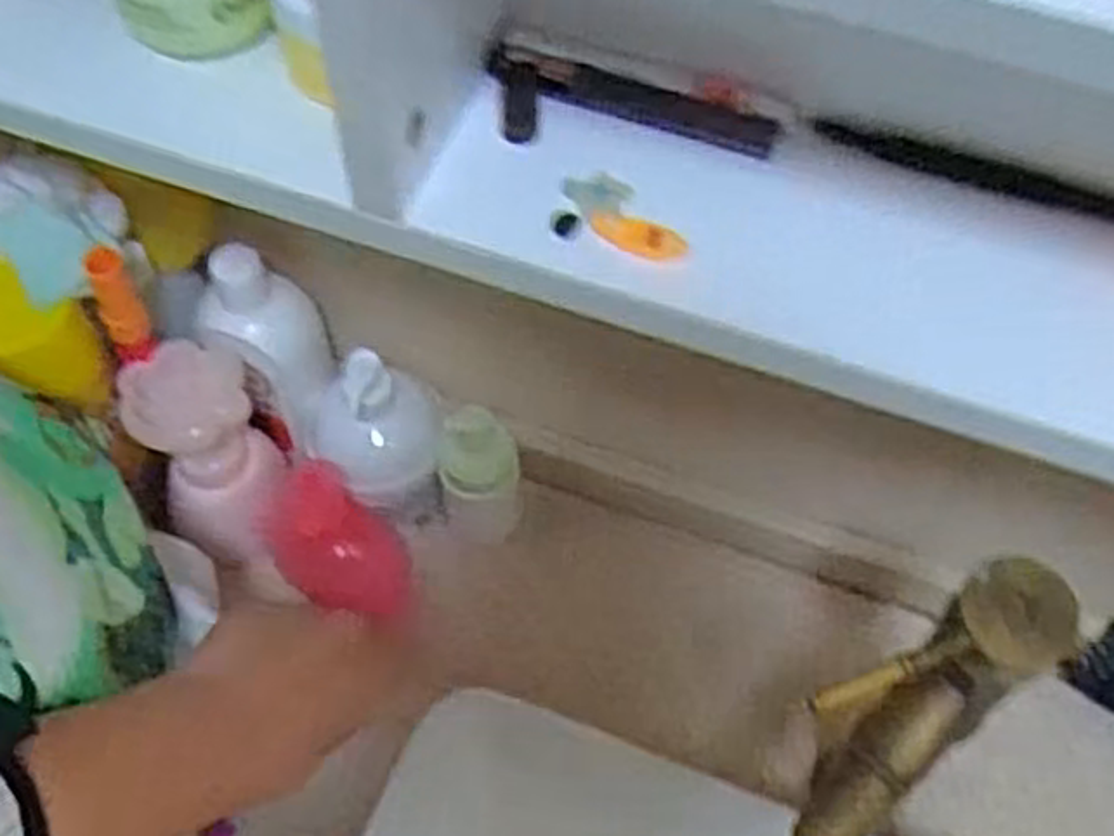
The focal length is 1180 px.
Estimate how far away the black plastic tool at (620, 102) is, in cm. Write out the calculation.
Edges: (487, 69), (774, 144)
Physical size across the view ~ 11.4 cm
Size in pixels = sqrt((774 - 487)**2 + (144 - 69)**2) = 297 px
Distance from the camera = focal length * physical size / size in pixels = 1180 * 11.4 / 297 = 45.3 cm
